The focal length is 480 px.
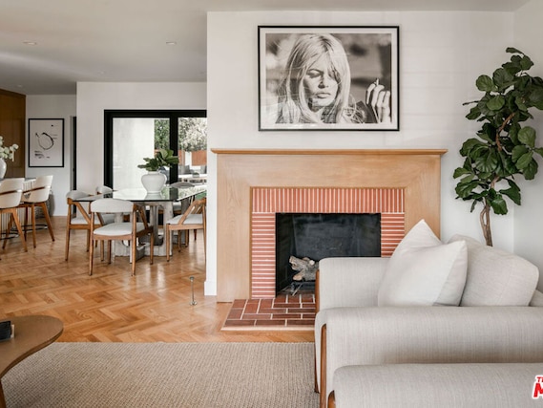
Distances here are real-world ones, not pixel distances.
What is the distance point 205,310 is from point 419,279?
7.57 ft

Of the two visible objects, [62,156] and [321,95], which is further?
[62,156]

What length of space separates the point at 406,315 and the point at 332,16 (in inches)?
124

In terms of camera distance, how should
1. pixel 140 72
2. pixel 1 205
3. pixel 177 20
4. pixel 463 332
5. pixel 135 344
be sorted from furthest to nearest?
pixel 140 72
pixel 1 205
pixel 177 20
pixel 135 344
pixel 463 332

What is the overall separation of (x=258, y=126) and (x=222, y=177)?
1.72 ft

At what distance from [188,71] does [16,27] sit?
105 inches

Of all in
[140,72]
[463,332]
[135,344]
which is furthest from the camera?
[140,72]

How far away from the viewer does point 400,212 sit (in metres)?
3.96

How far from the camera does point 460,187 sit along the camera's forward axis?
3586 millimetres

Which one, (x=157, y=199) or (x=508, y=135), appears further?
(x=157, y=199)

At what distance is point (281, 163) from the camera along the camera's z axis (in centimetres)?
391

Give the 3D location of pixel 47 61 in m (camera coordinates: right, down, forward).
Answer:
(-2.94, -1.86, 6.24)

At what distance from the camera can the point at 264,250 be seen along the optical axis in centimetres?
400

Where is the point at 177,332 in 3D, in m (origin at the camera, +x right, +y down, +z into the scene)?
(-0.64, 0.87, 3.23)

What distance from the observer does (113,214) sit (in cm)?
595

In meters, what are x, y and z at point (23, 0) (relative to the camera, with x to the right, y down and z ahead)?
(-2.01, -1.65, 3.87)

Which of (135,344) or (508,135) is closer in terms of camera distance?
(135,344)

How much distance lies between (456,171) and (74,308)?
312 cm

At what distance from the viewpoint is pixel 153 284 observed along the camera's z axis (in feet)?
14.7

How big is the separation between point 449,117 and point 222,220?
2.10m

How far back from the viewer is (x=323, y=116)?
3.98 m

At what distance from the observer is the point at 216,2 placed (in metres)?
3.79

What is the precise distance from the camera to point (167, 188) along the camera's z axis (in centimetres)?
658
